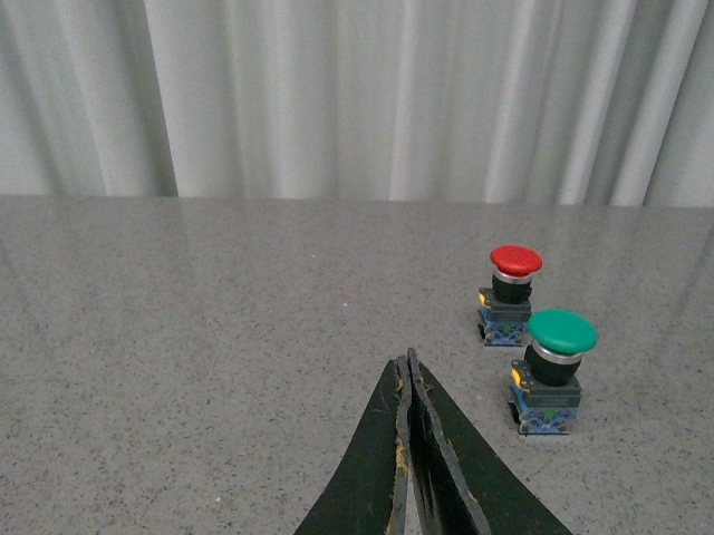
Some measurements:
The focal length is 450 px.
Input: How far apart are the surface at <208, 78> and the surface at <497, 38> in real space, point to point? [inches] Use a full sentence.
Output: Between the surface at <208, 78> and the surface at <497, 38>, the distance is 15.1 inches.
Input: Which sits closer to the camera, the surface at <122, 290> or the surface at <543, 146>, in this frame? Use a full sentence.
Output: Out of the surface at <122, 290> and the surface at <543, 146>, closest to the camera is the surface at <122, 290>.
Input: Quick one: depth of the surface at <378, 46>? [inches] Use a full sentence.
Output: The range from the camera to the surface at <378, 46> is 22.8 inches.
Input: Work out how far the surface at <378, 46> is from the surface at <673, 207>. [inches] Use a full sentence.
Output: The vector from the surface at <378, 46> to the surface at <673, 207> has a length of 18.9 inches.
Input: From this vantage point, how far off is the surface at <673, 207>? [inches] Use a full sentence.
Output: The estimated depth of the surface at <673, 207> from the camera is 25.2 inches.
Input: Does the surface at <497, 38> fall at a range of less than 50 inches from the camera? Yes or no?
Output: yes
